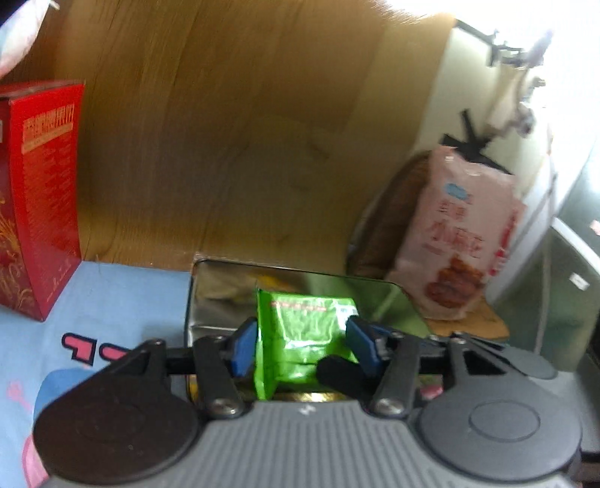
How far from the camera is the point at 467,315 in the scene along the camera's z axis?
43.1 cm

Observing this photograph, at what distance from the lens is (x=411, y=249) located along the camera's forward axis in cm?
35.3

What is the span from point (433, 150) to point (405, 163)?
1.74 inches

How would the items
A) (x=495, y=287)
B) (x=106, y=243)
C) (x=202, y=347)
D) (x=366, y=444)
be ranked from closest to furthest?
(x=366, y=444)
(x=202, y=347)
(x=106, y=243)
(x=495, y=287)

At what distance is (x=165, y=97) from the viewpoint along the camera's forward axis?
20.3 centimetres

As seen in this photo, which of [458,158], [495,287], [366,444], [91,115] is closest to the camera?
[366,444]

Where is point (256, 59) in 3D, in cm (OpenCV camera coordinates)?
(-4.6, -17.9, 20.4)

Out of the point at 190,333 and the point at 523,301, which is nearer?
the point at 190,333

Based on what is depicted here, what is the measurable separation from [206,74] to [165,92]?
1.64 inches

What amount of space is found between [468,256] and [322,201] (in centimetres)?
21.6

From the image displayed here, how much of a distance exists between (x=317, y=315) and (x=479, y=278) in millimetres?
327

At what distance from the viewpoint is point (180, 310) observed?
10.01 inches

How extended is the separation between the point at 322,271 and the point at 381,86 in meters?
0.267

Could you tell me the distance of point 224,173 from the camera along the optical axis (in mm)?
276

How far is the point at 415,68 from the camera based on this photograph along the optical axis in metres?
0.238

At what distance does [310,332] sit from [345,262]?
28.1 centimetres

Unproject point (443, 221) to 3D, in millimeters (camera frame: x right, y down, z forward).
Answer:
(173, -46, 326)

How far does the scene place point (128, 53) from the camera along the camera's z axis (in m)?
0.163

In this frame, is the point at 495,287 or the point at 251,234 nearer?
the point at 251,234

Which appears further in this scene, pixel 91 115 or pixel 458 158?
pixel 458 158

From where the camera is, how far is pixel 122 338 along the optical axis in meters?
0.200

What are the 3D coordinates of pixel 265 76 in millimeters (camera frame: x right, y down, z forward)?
(-38, -167, 217)

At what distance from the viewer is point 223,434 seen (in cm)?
5.1
